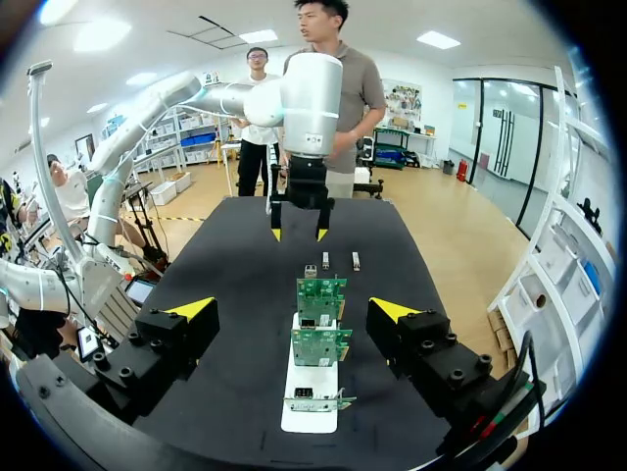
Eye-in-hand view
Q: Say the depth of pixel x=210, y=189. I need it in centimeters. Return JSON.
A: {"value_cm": 279.9}
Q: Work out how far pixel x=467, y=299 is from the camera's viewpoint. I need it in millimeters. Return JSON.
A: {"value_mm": 1100}
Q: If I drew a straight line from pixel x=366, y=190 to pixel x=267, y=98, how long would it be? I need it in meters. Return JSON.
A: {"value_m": 2.259}
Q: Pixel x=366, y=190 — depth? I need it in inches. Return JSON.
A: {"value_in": 94.2}
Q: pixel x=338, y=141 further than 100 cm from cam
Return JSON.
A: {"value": false}
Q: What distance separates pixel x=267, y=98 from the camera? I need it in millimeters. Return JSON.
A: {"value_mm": 317}
